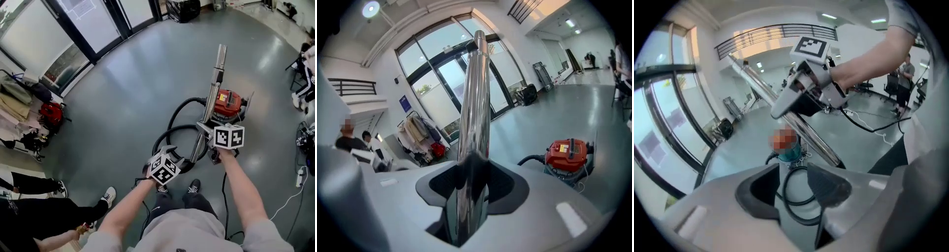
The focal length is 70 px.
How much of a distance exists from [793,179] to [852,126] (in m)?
1.353

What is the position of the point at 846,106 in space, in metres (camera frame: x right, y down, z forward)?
(1.507, -0.583, 1.850)

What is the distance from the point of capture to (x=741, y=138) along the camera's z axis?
1.732m

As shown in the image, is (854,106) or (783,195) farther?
(854,106)

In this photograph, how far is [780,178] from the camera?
2.661 feet

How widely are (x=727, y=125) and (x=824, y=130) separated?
280.7 centimetres

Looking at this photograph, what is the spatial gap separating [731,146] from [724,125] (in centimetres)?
86.0

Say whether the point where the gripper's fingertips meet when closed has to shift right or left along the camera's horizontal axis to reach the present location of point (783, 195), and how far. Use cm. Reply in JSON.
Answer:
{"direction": "left", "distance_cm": 11.6}

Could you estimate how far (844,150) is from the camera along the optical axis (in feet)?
2.932

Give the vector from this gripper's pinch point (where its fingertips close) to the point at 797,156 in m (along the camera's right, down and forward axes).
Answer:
(0.045, 0.322, 0.784)

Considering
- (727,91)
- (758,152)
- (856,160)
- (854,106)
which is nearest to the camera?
(856,160)

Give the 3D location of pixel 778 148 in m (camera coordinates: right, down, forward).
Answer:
(-0.149, 0.221, 0.719)

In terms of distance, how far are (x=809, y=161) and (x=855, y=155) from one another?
627 millimetres

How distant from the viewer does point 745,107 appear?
381.5cm

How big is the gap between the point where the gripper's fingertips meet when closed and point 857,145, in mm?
1230

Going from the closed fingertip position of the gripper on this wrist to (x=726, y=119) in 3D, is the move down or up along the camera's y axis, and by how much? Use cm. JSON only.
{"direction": "up", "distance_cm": 28.9}

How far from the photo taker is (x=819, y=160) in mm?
890

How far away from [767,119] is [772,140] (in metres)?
1.630

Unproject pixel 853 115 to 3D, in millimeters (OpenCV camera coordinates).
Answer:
(1394, -252, 1441)

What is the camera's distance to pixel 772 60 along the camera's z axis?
4193 millimetres

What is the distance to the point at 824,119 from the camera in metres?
1.556

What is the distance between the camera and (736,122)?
273.6cm

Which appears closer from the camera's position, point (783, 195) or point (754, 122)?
point (783, 195)

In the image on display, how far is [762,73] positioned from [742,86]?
283.7cm

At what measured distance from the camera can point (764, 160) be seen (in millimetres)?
1077

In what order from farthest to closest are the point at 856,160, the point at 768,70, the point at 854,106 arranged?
1. the point at 768,70
2. the point at 854,106
3. the point at 856,160

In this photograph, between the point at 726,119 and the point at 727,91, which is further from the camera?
the point at 727,91
